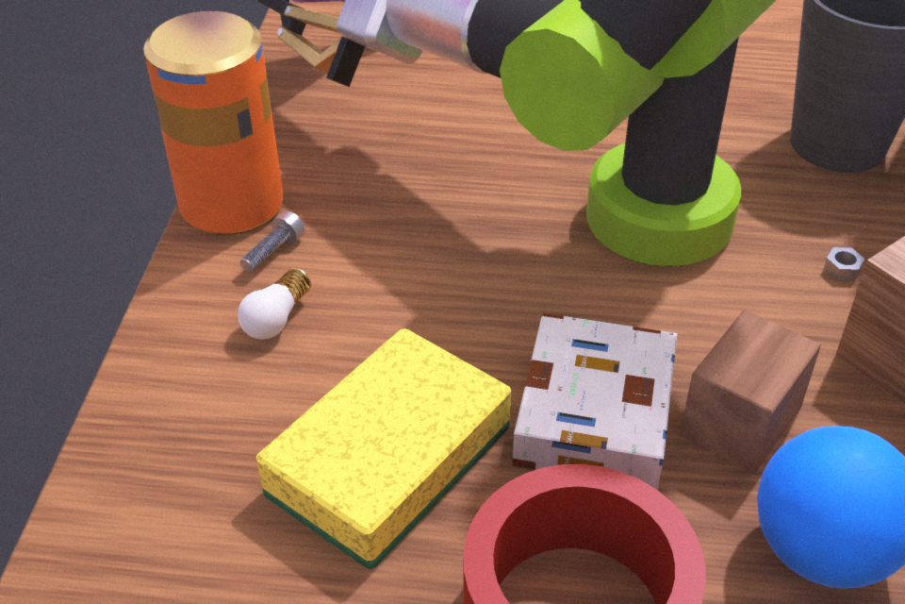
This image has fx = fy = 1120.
Q1. The box at [596, 397] — depth, in centimetres? No need to be exact.
A1. Approx. 56 cm.

Q2. What's the distance to the nut at [844, 264] from the camera position, in centimetres? No need to be exact.
A2. Approx. 67 cm.

Q3. Who's farther from the camera here, the spot at pixel [214, 537] or the bulb at [272, 305]?
A3. The bulb at [272, 305].

Q4. Say how far the block at [748, 390] is from the bulb at [272, 305]. Answer in centimetres. No need to be exact.
A4. Approx. 26 cm.

Q5. Does the spot at pixel [879, 173] appear deeper in the image than the spot at pixel [398, 515]? Yes or no?
A5. Yes.

Q6. I'd like the distance from the camera to the spot at pixel [683, 92]. Answer in centimetres. No need to be exact.
A6. Approx. 61 cm.

